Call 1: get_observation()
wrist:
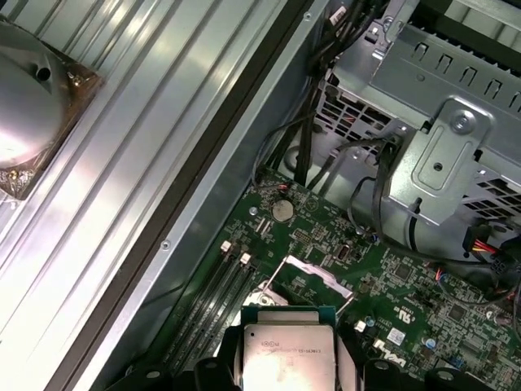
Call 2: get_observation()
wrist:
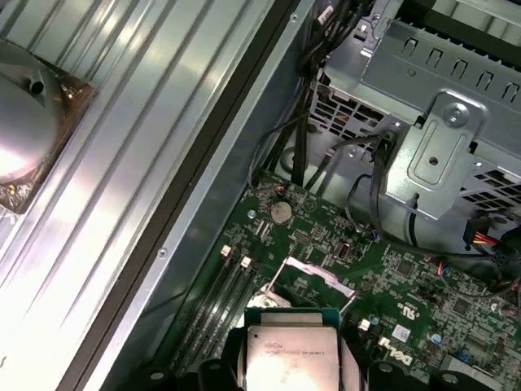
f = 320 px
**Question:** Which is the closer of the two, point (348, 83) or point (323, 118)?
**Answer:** Point (348, 83).

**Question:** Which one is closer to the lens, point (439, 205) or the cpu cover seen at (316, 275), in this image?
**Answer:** Point (439, 205).

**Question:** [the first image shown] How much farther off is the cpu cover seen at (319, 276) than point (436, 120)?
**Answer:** ~7.2 cm.

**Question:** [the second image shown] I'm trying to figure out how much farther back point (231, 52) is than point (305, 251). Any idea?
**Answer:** ~5.5 cm.

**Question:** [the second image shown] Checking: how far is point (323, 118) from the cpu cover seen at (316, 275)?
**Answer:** ~14.3 cm.

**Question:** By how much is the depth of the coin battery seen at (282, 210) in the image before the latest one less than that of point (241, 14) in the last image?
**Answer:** 5.9 cm.

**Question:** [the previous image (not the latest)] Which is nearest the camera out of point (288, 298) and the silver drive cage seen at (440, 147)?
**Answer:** The silver drive cage seen at (440, 147).

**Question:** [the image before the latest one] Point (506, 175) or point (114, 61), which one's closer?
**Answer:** Point (506, 175).

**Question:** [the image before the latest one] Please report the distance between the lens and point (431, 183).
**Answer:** ~21.9 cm.

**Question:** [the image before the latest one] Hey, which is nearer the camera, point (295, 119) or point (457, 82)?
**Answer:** Point (457, 82).

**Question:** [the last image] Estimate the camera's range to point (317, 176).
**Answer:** ~31.8 cm.

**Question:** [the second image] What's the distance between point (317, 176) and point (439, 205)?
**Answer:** ~12.3 cm.

